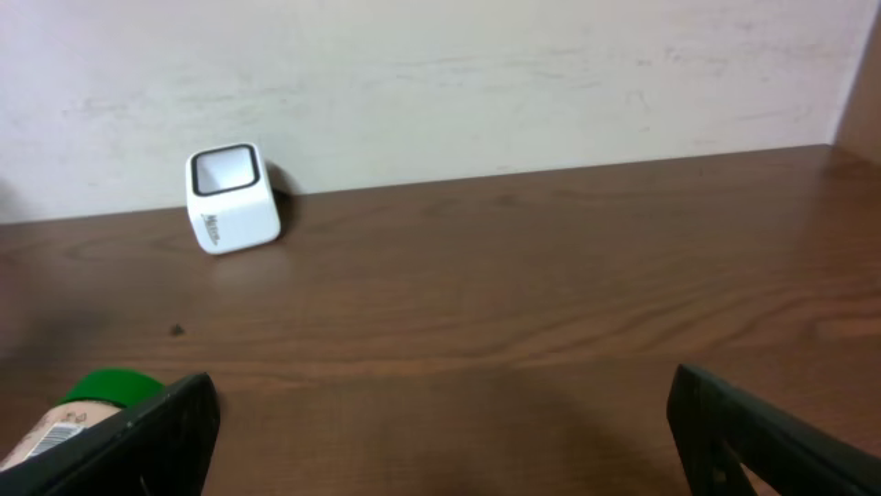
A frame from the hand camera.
[request] left or right of the gripper, the green lid?
[reply] My answer: left.
[request] Approach-axis distance from fingertips to the green lid, please.
[reply] 12.0 cm or so.
